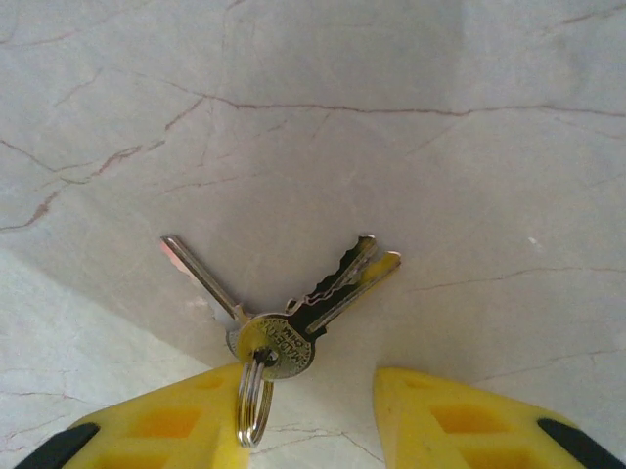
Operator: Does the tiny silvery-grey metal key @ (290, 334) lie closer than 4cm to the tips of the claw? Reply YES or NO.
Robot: YES.
